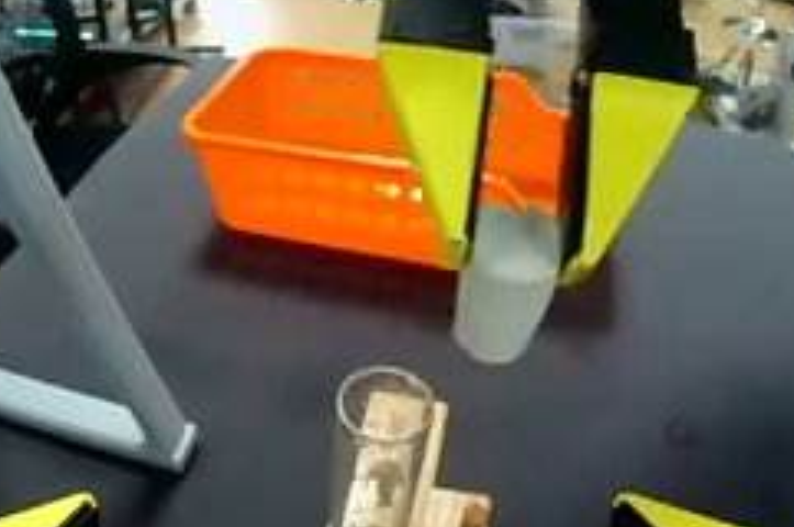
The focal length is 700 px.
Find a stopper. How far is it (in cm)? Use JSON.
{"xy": [499, 288], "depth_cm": 12.1}
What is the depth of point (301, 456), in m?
0.369
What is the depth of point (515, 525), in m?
0.333
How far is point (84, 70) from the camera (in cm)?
130.6
